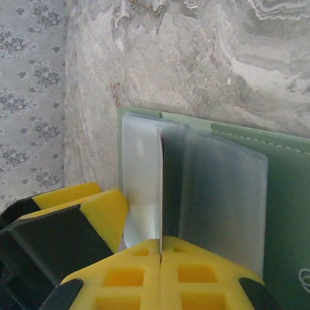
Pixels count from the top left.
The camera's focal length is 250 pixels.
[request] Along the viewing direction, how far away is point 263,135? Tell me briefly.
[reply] 82 mm, roughly.
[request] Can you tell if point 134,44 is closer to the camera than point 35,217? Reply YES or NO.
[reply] NO
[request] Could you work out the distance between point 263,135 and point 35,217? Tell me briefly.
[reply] Somewhere around 117 mm.
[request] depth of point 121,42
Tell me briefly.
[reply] Roughly 205 mm.
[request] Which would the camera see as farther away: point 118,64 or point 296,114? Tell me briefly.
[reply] Point 118,64 is further.
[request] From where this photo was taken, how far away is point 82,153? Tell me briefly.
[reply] Approximately 360 mm.
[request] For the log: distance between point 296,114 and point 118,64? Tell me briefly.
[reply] About 170 mm apart.
